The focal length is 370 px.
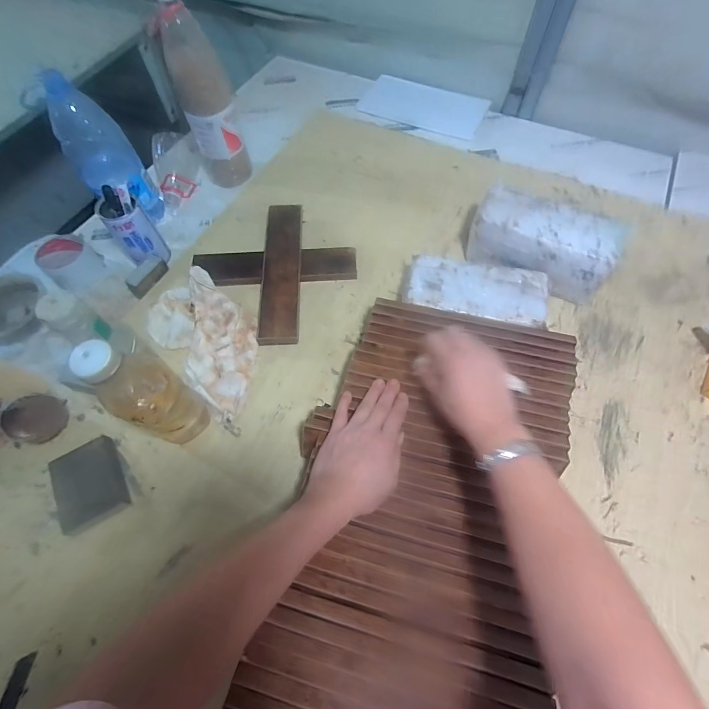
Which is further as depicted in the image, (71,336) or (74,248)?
(74,248)

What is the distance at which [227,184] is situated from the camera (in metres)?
0.768

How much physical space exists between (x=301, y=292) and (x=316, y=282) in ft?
0.107

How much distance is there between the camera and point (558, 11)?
28.08 inches

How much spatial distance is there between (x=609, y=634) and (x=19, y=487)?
0.645 m

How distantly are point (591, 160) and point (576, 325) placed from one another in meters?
0.466

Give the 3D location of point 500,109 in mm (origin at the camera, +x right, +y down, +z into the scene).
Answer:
(344, -579, 870)

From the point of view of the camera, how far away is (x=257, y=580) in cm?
30.8

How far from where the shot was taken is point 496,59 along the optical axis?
82.2cm

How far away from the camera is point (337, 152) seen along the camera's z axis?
2.529ft

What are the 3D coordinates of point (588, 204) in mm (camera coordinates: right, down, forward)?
(461, -295, 725)

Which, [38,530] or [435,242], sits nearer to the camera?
[38,530]

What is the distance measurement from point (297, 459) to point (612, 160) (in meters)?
0.907

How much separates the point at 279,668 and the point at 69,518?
320 mm

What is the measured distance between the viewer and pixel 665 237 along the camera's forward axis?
2.232 feet

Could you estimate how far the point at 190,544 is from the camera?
457 mm

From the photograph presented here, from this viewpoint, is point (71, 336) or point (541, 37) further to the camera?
point (541, 37)

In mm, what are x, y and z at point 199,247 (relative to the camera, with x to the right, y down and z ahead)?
(-283, -195, 673)

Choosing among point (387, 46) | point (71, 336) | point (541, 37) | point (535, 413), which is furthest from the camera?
point (387, 46)

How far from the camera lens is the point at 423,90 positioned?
0.921 m

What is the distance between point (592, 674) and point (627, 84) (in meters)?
1.045

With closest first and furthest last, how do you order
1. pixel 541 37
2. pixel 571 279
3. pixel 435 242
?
pixel 571 279 → pixel 435 242 → pixel 541 37

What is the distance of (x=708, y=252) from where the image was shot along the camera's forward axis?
2.120ft
